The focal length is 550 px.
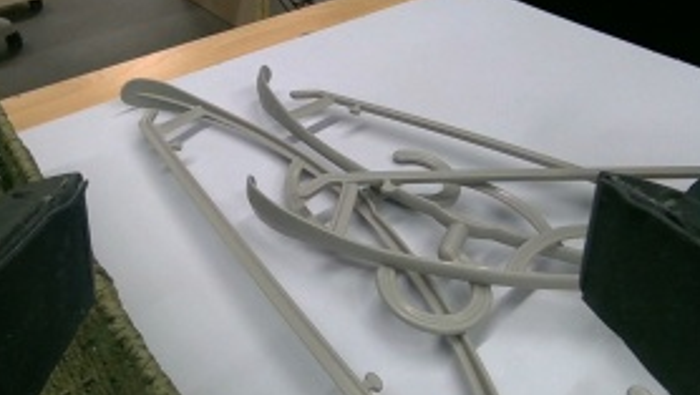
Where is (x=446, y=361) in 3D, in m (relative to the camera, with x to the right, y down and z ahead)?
(0.050, 0.087, 0.307)

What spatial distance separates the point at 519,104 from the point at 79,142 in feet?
1.261

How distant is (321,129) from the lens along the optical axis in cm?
45.5

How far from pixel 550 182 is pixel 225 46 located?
357 millimetres

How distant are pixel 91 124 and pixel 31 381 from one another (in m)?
0.405

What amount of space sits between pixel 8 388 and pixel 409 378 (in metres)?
0.252

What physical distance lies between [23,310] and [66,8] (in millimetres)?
2242

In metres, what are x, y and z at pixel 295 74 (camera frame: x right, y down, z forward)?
(-0.053, -0.120, 0.522)

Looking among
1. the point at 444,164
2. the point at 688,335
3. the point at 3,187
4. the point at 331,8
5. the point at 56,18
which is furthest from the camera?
the point at 56,18

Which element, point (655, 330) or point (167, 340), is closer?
point (655, 330)

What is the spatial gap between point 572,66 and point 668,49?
603 mm

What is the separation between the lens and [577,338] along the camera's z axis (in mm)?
328

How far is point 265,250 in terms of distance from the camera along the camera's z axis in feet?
1.149

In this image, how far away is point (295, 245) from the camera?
35.7 cm

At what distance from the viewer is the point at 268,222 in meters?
0.361

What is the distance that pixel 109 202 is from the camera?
36.6cm

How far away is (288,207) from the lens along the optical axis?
373 mm

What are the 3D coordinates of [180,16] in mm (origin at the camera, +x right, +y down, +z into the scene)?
(-633, -676, 1939)

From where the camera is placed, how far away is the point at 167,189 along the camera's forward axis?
0.383 meters

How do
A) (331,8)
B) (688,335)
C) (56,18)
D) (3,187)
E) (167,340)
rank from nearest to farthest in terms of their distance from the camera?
1. (688,335)
2. (167,340)
3. (3,187)
4. (331,8)
5. (56,18)

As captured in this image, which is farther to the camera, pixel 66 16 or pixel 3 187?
pixel 66 16

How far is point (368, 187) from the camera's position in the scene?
15.44 inches

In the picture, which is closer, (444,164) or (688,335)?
(688,335)
